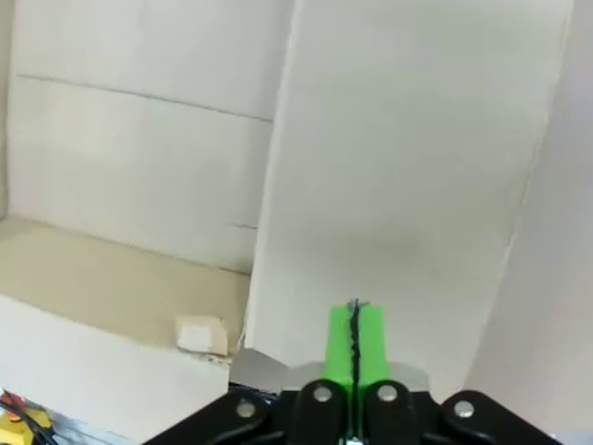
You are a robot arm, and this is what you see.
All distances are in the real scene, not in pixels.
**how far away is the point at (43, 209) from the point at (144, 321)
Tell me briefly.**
6.4 in

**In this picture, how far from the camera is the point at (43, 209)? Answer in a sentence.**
It's 15.7 in away.

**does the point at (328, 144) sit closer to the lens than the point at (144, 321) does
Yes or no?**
yes

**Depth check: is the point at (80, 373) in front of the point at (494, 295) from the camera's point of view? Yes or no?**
no

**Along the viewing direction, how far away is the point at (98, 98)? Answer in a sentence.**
The depth is 14.1 in.

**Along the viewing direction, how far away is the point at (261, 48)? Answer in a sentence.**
It's 13.1 in away.

